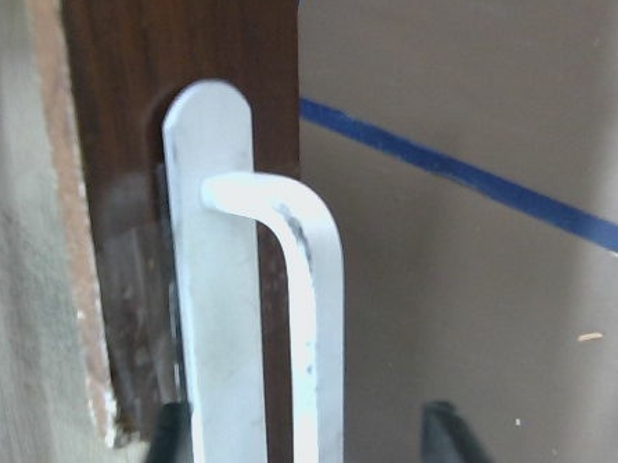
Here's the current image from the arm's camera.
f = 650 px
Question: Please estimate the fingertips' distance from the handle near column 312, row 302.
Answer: Approximately 34 mm.

